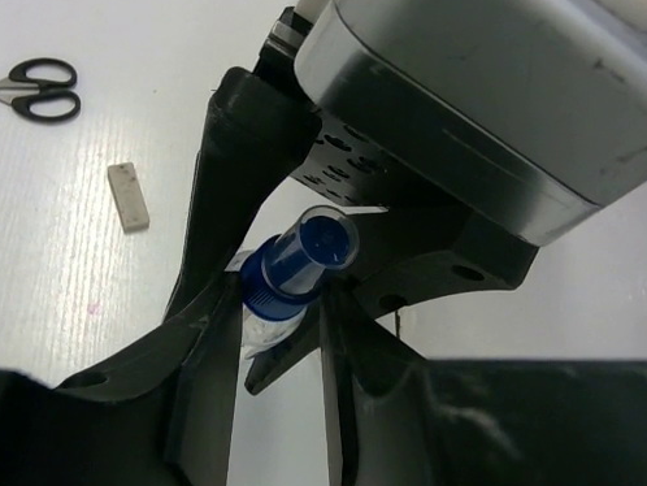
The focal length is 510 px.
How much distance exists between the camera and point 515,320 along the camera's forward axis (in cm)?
53.2

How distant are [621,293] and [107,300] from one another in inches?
22.27

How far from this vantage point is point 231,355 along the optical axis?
0.117 m

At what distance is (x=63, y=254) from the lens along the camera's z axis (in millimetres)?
375

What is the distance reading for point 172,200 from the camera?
16.59 inches

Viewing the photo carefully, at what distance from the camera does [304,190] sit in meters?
0.476

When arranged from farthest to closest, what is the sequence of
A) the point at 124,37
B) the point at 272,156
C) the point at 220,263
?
the point at 124,37, the point at 220,263, the point at 272,156

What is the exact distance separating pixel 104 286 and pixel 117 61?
203 mm

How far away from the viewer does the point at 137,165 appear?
418 mm

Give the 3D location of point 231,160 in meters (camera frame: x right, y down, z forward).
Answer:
(-0.021, -0.019, 0.117)

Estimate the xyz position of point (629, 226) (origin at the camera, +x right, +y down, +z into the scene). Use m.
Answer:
(0.387, -0.021, 0.656)

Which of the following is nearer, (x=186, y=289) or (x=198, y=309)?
(x=198, y=309)

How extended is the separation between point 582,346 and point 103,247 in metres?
0.494

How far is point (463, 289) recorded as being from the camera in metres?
0.130

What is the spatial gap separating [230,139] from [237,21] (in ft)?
1.471

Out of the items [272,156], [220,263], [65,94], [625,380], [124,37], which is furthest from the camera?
[124,37]

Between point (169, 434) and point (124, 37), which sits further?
point (124, 37)

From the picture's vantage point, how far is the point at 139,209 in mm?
399

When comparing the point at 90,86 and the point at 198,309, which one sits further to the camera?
the point at 90,86

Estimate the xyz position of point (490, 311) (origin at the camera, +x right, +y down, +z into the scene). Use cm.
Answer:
(16.8, 6.9, 52.3)

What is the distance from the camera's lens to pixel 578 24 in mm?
51

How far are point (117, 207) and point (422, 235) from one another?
0.332m

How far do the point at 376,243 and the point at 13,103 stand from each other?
37.3 centimetres
